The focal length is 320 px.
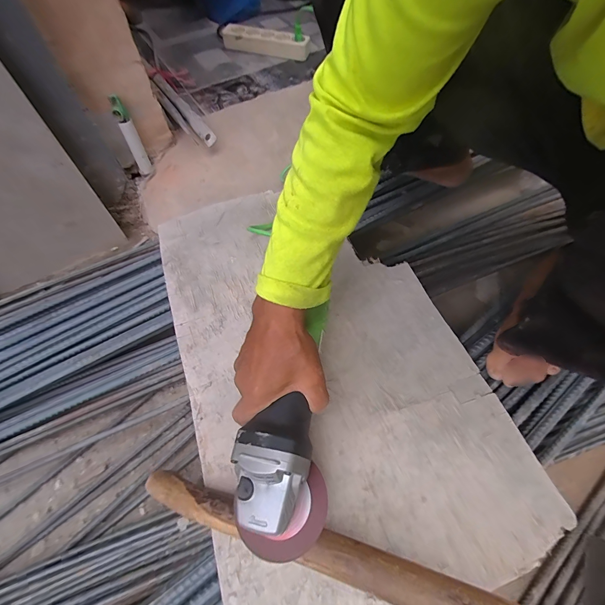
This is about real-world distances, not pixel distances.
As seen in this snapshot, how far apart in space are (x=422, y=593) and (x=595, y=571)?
11.86 inches

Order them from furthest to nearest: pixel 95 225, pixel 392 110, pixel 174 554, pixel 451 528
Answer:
1. pixel 95 225
2. pixel 174 554
3. pixel 451 528
4. pixel 392 110

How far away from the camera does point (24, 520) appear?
0.449 meters

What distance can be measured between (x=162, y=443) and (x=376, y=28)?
1.823 ft

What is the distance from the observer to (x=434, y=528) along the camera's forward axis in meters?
0.365

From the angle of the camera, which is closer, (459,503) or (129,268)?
(459,503)

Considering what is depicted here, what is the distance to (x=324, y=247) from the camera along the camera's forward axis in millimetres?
313

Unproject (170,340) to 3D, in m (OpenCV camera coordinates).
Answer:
(-0.222, 0.064, 0.547)

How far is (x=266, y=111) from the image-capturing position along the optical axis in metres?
0.788

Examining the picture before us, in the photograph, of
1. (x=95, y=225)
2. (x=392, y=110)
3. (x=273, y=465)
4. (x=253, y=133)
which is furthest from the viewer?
(x=253, y=133)

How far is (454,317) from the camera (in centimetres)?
63.8

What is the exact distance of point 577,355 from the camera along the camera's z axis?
0.250 metres

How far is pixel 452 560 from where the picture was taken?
1.143ft

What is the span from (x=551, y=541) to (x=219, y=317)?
492mm

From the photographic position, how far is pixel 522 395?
445mm

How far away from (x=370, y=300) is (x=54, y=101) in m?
0.592

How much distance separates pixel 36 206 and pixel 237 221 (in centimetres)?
34.1

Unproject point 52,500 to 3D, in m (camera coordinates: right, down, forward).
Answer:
(-0.358, 0.283, 0.463)

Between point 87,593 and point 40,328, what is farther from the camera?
point 40,328

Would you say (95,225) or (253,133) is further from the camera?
(253,133)

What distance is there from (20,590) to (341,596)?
38.0 centimetres

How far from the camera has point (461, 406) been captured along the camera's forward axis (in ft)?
1.387

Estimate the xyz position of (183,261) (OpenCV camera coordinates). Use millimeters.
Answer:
(-200, -70, 547)
